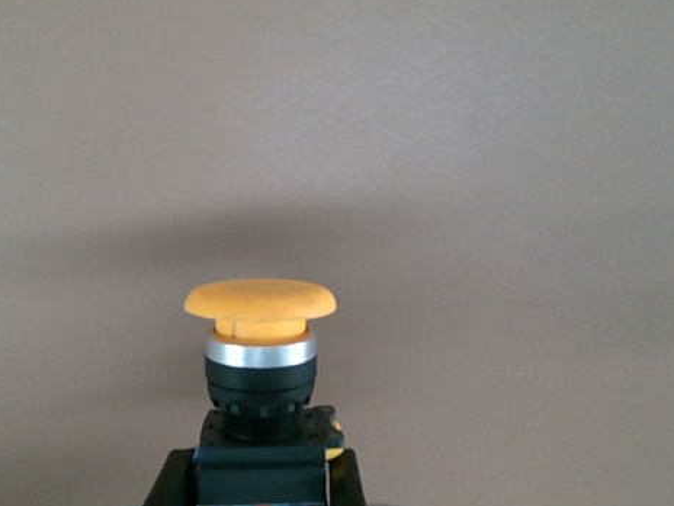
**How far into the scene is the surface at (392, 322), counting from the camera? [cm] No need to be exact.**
33cm

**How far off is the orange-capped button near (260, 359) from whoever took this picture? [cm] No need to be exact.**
14cm

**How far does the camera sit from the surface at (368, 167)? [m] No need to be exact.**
0.32m

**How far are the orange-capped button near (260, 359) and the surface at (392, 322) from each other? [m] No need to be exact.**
0.21m

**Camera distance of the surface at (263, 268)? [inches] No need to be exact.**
13in

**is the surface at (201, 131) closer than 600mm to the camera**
Yep

